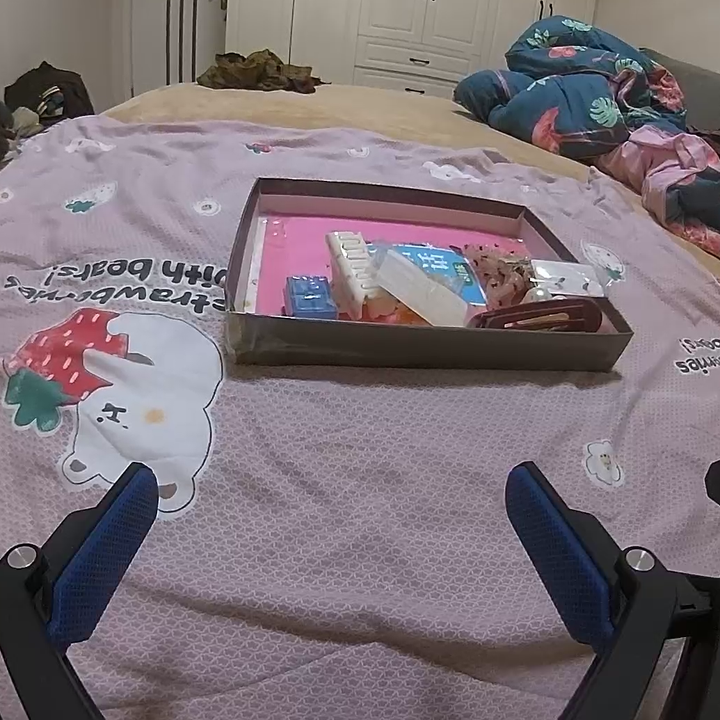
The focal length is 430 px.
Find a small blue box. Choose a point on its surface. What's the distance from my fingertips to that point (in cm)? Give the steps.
Where the fingertips would meet: pixel (328, 463), depth ≈ 13.1 cm
Small blue box: pixel (308, 298), depth ≈ 27.8 cm
Forward = object depth - fingertip depth = 27.8 - 13.1 = 14.7 cm
Right of the fingertips ≈ -1.3 cm
Down from the fingertips ≈ -6.9 cm
Straight-line distance = sqrt(forward^2 + right^2 + down^2) = sqrt(14.7^2 + (-1.3)^2 + (-6.9)^2) = 16.3 cm
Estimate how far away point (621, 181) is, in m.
0.907
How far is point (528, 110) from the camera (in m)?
1.020
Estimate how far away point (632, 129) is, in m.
0.835
